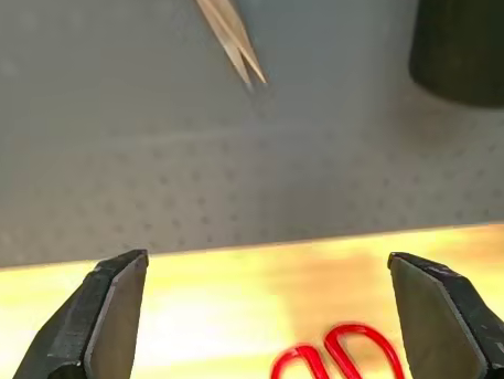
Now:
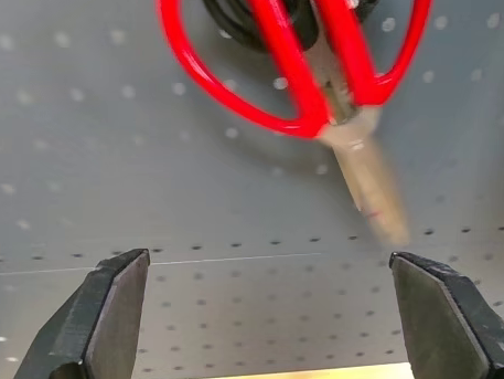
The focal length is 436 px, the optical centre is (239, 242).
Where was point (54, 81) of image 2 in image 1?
out of view
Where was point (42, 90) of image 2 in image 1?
out of view
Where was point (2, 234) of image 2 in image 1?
out of view
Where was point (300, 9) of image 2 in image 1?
out of view
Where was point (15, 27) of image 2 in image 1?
out of view
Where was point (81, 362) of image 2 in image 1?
on the gripper
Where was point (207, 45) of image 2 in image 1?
out of view
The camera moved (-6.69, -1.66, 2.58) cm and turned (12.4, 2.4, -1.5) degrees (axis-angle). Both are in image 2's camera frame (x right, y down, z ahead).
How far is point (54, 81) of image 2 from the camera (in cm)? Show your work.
Match in image 1: out of view, so can't triangulate
Depth by eye: about 19.9 cm
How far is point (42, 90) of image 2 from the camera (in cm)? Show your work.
Match in image 1: out of view, so can't triangulate
Depth by eye: about 20.1 cm
